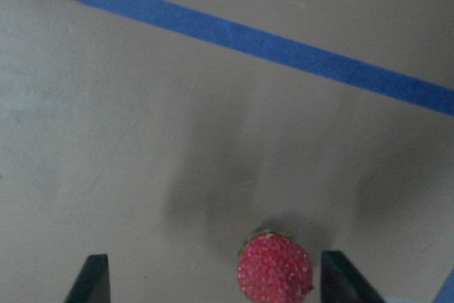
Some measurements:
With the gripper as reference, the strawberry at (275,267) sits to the right.
